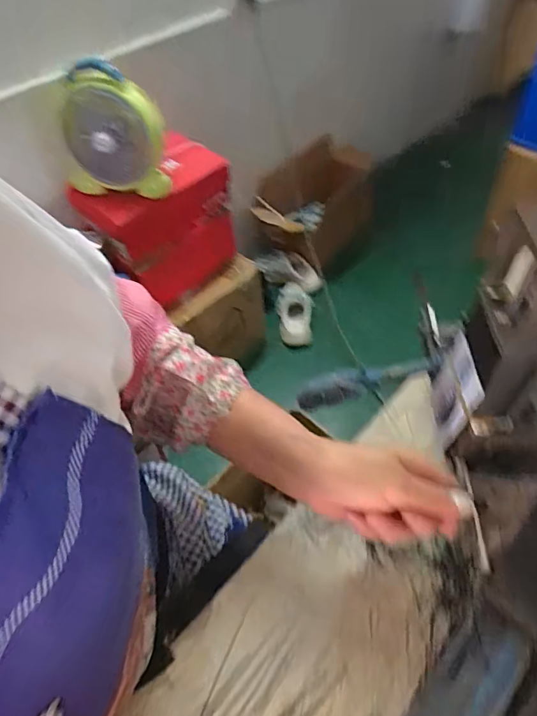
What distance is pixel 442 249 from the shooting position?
5.315 ft

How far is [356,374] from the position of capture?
1.395ft

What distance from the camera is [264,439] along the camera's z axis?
0.366m

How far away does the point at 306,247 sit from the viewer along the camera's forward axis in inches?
60.53

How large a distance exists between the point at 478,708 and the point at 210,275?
3.573 feet

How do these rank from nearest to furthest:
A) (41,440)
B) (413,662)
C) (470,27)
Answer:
(41,440) → (413,662) → (470,27)

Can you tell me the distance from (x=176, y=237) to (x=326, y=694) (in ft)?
3.246

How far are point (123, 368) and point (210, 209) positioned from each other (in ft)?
3.194

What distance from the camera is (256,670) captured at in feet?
1.204

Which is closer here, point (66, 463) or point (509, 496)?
point (66, 463)

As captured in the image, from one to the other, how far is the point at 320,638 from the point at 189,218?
976mm

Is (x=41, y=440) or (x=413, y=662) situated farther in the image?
(x=413, y=662)

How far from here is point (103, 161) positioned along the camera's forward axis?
99.7 cm

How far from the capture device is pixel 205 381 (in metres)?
0.385

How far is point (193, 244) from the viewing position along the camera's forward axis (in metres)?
1.174

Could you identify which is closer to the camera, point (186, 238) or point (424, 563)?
point (424, 563)

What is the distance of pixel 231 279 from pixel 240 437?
93.8cm

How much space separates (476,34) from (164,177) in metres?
1.057

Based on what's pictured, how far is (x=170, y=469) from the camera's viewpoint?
54.6cm

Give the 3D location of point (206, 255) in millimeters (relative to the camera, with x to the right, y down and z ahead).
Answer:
(-158, -263, 1208)

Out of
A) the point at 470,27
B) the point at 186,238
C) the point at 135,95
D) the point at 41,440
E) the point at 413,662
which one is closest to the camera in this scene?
the point at 41,440

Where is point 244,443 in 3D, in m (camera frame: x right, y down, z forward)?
(-0.019, 0.069, 0.379)

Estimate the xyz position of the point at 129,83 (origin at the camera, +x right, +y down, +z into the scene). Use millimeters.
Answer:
(-272, -535, 919)
